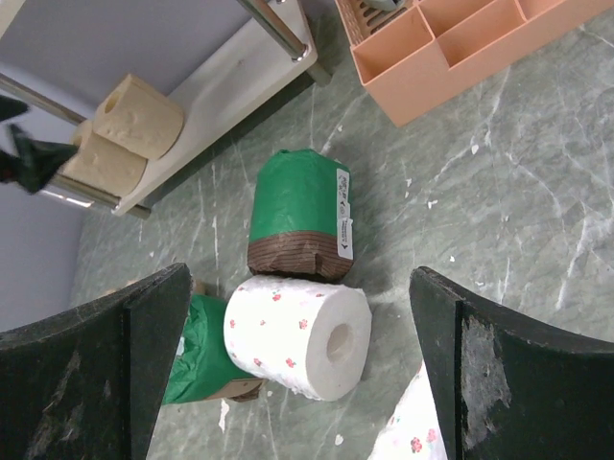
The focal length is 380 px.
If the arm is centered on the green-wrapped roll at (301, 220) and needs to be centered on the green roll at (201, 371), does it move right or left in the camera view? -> left
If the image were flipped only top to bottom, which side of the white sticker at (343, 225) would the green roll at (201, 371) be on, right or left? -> left
